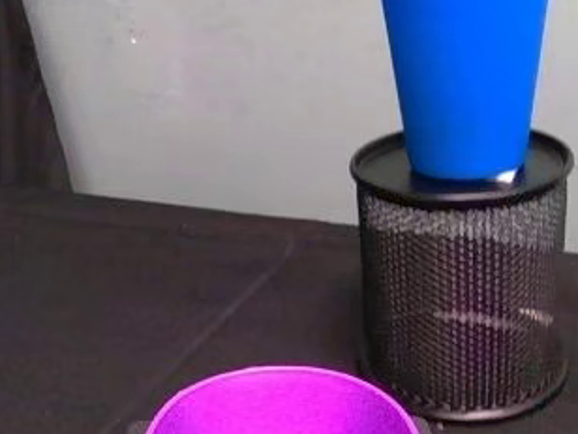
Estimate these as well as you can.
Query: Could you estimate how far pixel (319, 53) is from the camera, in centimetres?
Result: approx. 75.4 cm
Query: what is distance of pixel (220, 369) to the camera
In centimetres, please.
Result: approx. 34.8 cm
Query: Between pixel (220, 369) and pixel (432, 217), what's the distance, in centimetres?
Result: approx. 13.5 cm
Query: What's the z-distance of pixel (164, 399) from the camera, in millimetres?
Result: approx. 330 mm
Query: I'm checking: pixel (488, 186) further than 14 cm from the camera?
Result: yes
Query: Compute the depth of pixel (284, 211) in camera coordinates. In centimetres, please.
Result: approx. 85.8 cm
